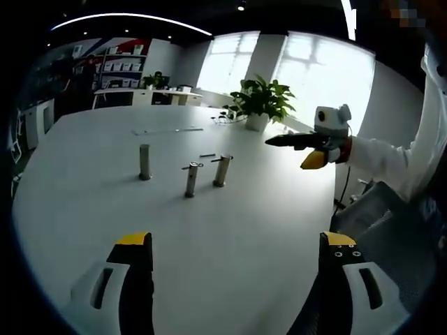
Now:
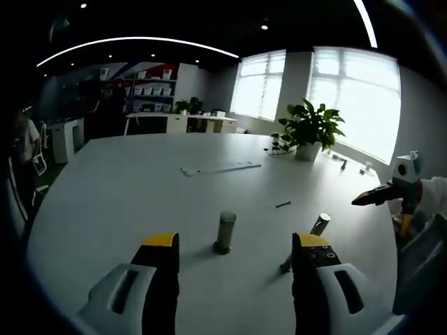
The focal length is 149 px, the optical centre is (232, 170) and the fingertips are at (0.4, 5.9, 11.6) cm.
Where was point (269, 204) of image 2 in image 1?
[196, 154]
